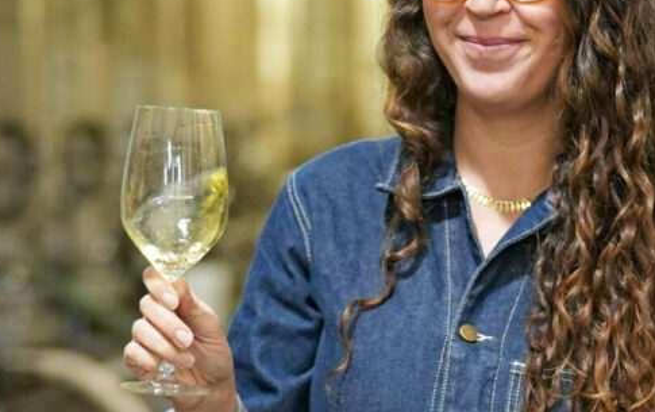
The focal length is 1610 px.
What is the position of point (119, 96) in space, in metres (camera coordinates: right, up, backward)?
(-0.74, 0.39, -5.81)

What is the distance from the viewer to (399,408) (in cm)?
144

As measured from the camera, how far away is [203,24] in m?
6.51

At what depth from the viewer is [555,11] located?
1377mm

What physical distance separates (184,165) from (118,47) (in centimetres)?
454

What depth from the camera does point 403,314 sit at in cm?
146

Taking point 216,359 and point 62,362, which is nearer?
point 216,359

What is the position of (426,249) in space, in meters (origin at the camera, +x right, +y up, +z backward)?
(0.09, -0.04, -1.47)

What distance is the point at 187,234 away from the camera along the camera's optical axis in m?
1.34

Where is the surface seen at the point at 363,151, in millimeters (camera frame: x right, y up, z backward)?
(35, 52, -1545)

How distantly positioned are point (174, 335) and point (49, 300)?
12.8 ft

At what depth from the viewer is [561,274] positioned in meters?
1.41

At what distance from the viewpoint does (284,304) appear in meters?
1.51

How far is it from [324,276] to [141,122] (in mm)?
247

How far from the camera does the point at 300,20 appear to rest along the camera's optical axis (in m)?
6.98

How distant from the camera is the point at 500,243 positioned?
1430 mm

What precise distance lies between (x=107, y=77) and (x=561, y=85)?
4435 millimetres

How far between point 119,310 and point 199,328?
427 centimetres

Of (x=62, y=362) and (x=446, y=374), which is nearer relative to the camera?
(x=446, y=374)

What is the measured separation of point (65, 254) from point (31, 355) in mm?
447

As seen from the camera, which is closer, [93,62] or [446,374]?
[446,374]
